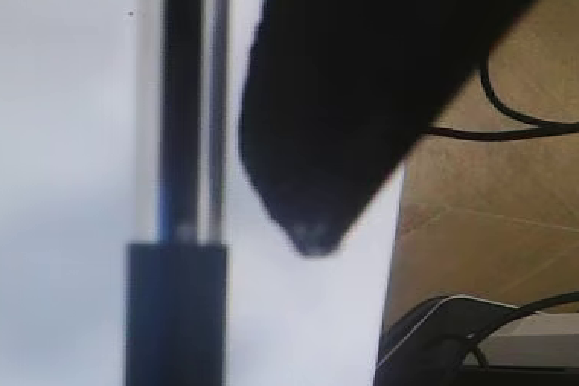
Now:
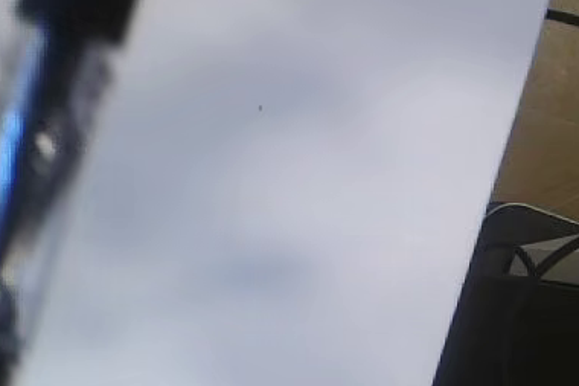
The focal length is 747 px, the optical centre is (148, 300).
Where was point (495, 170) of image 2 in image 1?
[386, 273]
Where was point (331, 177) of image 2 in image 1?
[242, 295]
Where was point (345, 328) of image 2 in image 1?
out of view
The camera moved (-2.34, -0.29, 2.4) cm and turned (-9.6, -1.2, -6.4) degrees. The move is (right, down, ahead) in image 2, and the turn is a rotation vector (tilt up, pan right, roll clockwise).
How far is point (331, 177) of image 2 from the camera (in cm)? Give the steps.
Match in image 1: (242, 295)
Lens distortion: small
Corrected for the turn = (242, 295) rotated by (9.6, 1.2, 6.4) degrees = (266, 180)
Parallax in x = 266 - 331 = -65 px
Pixels from centre = 266 - 148 = 118 px
Depth = (focal length * move right - pixels from centre * move ahead) / parallax = (747 * (-2.34) - 118 * 2.4) / (-65) = (-1747.98 - 283.2) / (-65) = -2031.18 / (-65) = 31.2 cm
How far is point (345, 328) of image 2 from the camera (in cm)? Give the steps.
Match in image 1: out of view, so can't triangulate
Depth ≈ 31.1 cm
